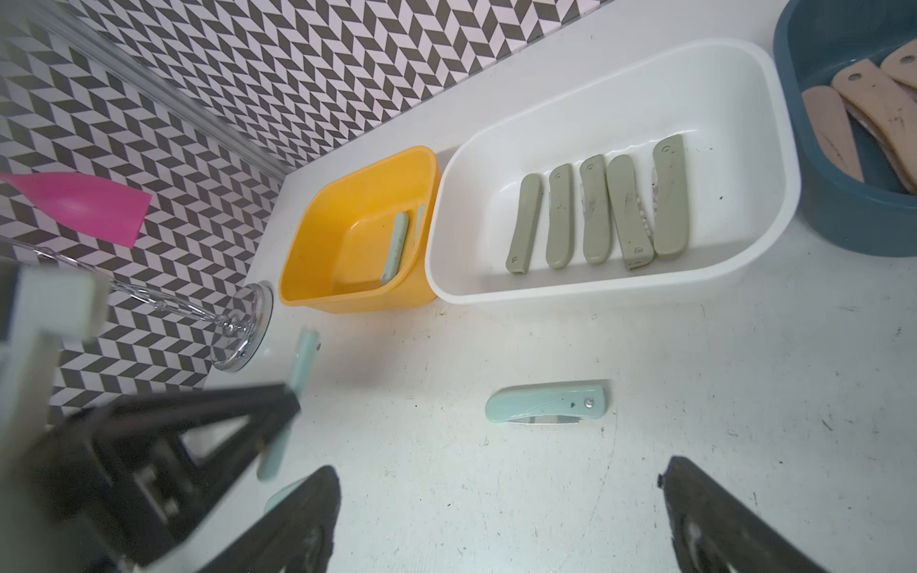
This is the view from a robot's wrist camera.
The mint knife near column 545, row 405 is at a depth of 24 cm.
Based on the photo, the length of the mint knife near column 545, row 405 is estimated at 10 cm.
